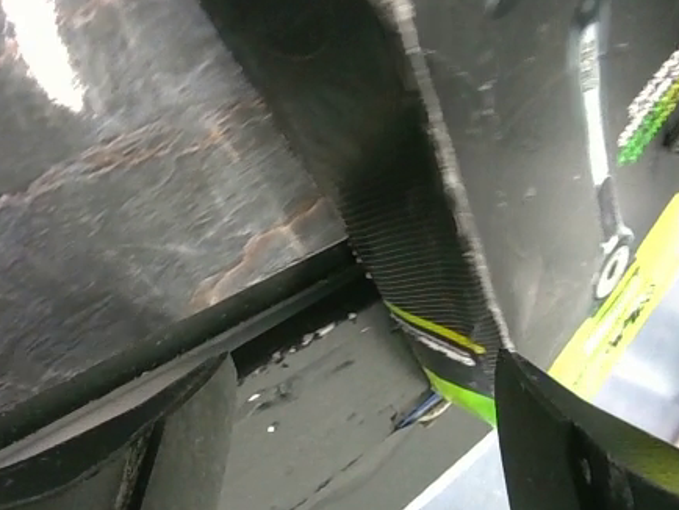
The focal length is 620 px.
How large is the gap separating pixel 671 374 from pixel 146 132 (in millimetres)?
546

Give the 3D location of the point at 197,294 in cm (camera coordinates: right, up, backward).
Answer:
(-3.3, -1.0, -14.7)

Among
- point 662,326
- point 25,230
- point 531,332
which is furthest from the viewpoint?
point 662,326

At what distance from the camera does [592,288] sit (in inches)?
6.88

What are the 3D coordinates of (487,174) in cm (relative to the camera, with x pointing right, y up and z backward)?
(2.8, 1.5, -11.7)

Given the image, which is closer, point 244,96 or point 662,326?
point 244,96

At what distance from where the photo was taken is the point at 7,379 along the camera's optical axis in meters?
0.122

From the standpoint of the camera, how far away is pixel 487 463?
30.4 cm

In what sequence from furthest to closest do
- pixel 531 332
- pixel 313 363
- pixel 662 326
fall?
pixel 662 326, pixel 313 363, pixel 531 332

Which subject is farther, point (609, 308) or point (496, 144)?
point (609, 308)

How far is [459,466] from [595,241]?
0.156 m

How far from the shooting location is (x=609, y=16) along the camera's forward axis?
0.411 ft

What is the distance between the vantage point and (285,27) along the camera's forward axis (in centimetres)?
10.8

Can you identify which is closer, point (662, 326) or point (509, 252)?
point (509, 252)

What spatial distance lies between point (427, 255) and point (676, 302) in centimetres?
38.9

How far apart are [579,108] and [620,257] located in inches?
2.66

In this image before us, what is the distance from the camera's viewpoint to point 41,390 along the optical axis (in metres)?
0.128

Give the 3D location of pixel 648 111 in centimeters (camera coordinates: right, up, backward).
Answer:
(8.1, 3.7, -15.8)

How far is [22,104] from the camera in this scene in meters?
0.107

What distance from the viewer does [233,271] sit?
0.151 m

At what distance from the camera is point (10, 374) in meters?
0.123

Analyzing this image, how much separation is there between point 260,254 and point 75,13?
6.7 cm
